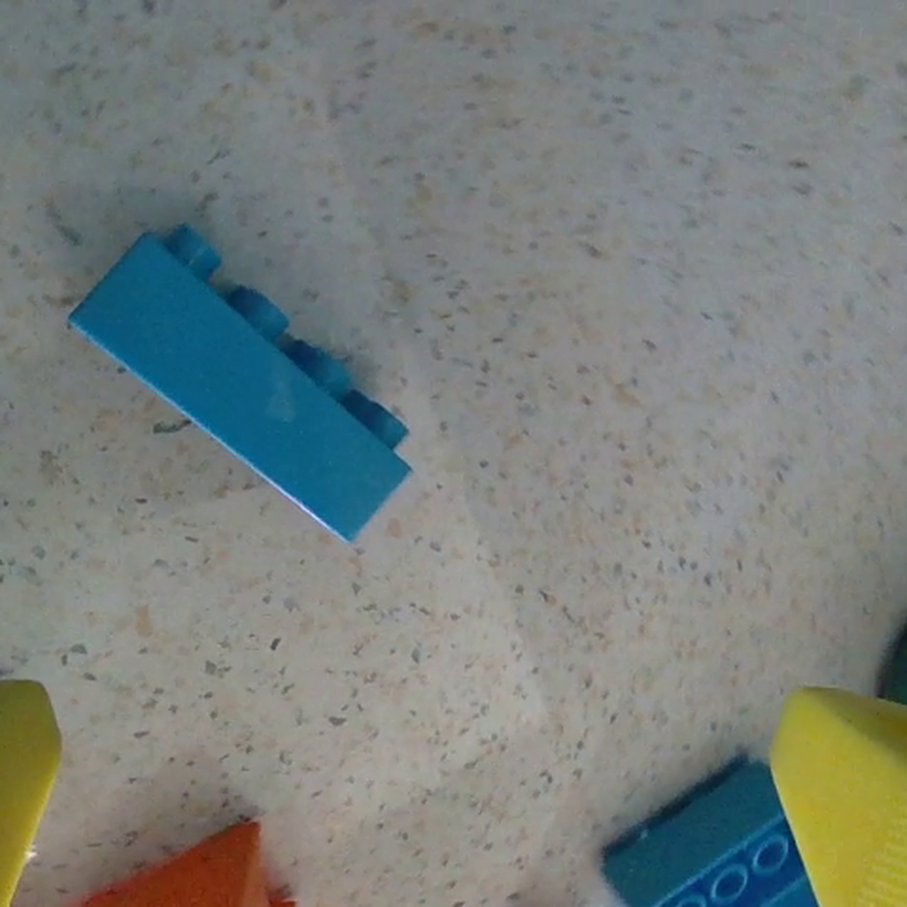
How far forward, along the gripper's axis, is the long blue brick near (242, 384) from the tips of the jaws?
5 cm
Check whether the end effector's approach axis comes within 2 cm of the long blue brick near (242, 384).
No
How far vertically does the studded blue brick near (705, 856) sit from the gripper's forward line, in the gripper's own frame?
Down: 13 cm
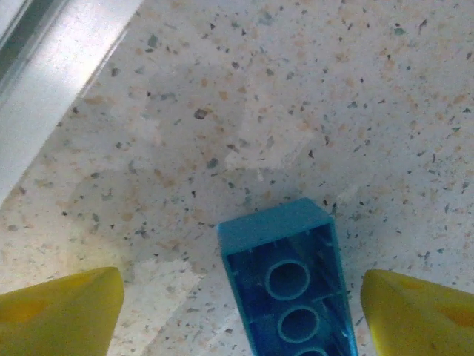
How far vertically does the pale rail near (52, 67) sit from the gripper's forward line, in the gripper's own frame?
Up: 6 cm
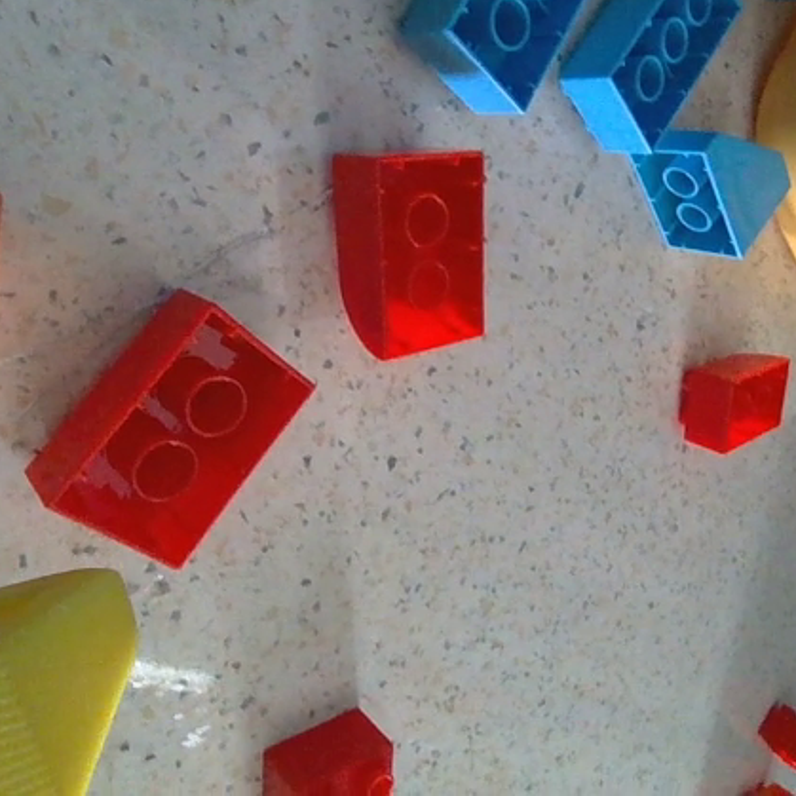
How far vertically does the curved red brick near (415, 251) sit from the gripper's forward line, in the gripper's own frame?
Up: 1 cm
